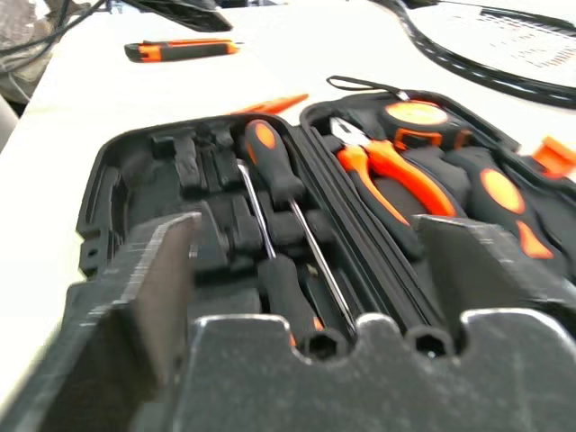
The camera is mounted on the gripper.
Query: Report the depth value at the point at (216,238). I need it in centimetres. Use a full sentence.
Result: The estimated depth of the point at (216,238) from the camera is 19.5cm.
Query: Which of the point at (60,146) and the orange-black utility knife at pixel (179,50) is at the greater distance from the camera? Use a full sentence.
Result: Ranking the point at (60,146) and the orange-black utility knife at pixel (179,50) by depth, the farther comes out as the orange-black utility knife at pixel (179,50).
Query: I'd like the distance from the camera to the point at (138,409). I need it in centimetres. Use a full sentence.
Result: The point at (138,409) has a depth from the camera of 6.7cm.
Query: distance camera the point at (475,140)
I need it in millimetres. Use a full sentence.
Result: Along the camera's viewing axis, the point at (475,140) is 266mm out.
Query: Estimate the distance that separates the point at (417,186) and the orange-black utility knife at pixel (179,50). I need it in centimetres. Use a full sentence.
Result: As the crow flies, the point at (417,186) to the orange-black utility knife at pixel (179,50) is 36.4cm.
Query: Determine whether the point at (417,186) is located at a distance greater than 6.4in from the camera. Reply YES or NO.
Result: YES.
